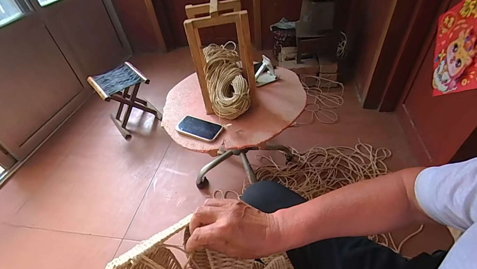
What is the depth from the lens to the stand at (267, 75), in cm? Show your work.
Opposite edges: (261, 55), (272, 82)
Physical span parallel to the image plane ≈ 11.9 cm
Span in the image = √((272 − 261)² + (82 − 55)²) = 29 px
Focal length ≈ 240 px
Depth = focal length × physical span ÷ span in the image = 240 × 11.9 ÷ 29 = 98.5 cm
